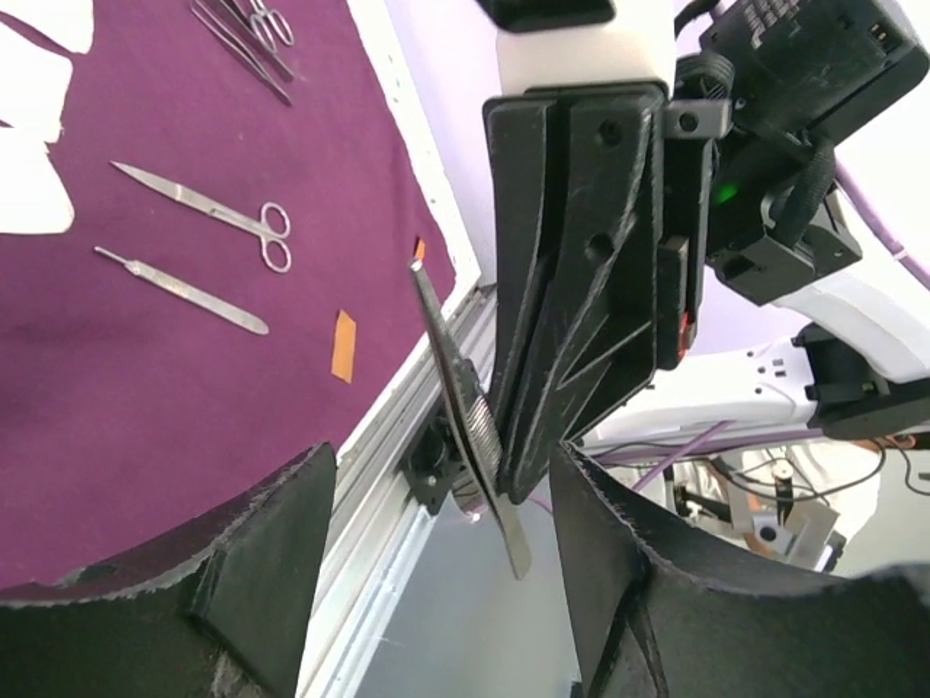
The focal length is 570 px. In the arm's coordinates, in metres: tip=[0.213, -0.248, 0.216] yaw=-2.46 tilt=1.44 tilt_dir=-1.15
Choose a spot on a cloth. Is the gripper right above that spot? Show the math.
Cloth: at (147, 410)
Going straight down, the gripper lands at: (5, 510)
Offset right in the picture ≈ 0.049 m
Offset up in the picture ≈ 0.059 m
Picture right, in the arm's axes = (cos(yaw), sin(yaw)) = (cos(-2.46), sin(-2.46)) = (-0.777, -0.630)
Picture up, in the arm's axes = (-sin(yaw), cos(yaw)) = (0.630, -0.777)
Move = offset right × picture right + offset up × picture up = 0.049 × (-0.777, -0.630) + 0.059 × (0.630, -0.777) = (-0.001, -0.077) m
New position = tip + move = (0.213, -0.248) + (-0.001, -0.077) = (0.212, -0.325) m
Distance to move = √((-0.001)² + (-0.077)²) = 0.077 m
Lined up (within 0.02 m)? 0.077 ≥ 0.02, so no
